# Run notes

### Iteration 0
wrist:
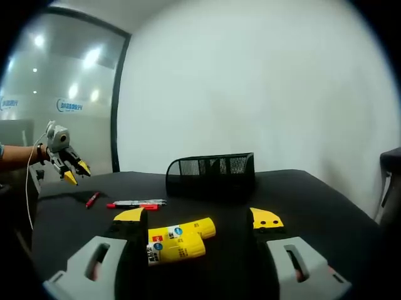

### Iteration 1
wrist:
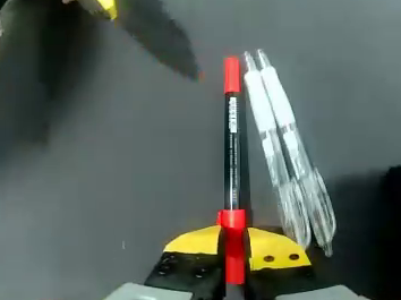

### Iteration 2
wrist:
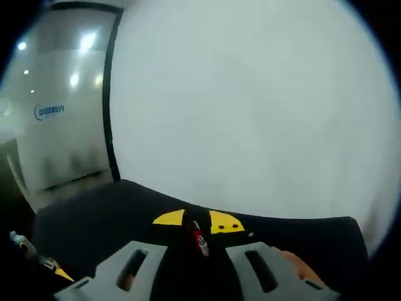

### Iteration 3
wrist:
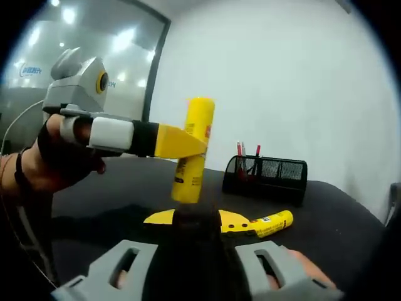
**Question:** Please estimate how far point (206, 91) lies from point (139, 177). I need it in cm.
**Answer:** 59.2 centimeters.

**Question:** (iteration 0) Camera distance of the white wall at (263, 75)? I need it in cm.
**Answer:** 49.6 centimeters.

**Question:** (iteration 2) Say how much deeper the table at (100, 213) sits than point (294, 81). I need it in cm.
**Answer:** 13.6 centimeters.

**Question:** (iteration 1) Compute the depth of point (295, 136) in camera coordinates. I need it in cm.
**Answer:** 13.4 centimeters.

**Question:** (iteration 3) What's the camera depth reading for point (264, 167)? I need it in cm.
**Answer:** 35.4 centimeters.

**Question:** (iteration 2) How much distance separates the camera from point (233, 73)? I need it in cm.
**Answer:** 31.1 centimeters.

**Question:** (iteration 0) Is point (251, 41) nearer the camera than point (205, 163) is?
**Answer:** No.

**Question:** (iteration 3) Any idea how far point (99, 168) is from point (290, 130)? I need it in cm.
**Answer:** 65.9 centimeters.

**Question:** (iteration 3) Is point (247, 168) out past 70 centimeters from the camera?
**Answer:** No.

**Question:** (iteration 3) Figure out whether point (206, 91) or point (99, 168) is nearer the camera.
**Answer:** Point (99, 168).

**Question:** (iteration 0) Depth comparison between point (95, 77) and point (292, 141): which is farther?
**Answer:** Point (95, 77).

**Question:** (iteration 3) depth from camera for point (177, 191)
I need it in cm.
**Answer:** 12.1 centimeters.

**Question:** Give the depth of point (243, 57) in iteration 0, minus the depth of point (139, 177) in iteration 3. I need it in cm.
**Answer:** 12.7 centimeters.

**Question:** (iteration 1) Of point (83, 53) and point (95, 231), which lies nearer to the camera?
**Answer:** Point (95, 231).

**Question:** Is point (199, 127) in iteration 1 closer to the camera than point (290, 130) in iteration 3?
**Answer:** Yes.

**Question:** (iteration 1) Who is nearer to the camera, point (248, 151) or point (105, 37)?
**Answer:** Point (248, 151).

